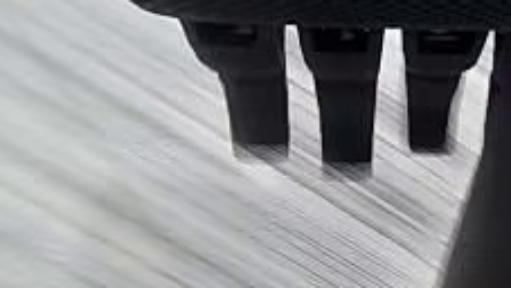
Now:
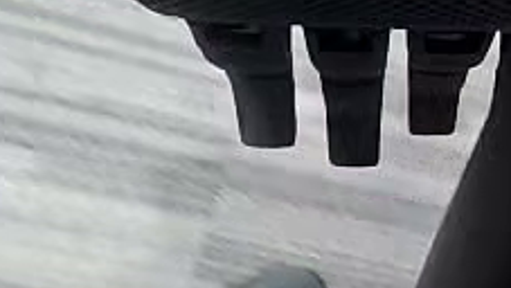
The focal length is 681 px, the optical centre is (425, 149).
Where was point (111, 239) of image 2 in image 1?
hidden
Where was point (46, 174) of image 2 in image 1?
hidden
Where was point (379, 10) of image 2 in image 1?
on the gripper
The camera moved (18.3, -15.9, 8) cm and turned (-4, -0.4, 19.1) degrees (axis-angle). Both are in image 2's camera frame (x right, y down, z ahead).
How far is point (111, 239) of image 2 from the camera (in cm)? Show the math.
Match in image 1: hidden, so can't triangulate
Estimated depth ≈ 58.4 cm
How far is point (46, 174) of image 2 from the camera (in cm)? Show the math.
Match in image 1: hidden, so can't triangulate
Estimated depth ≈ 58.6 cm
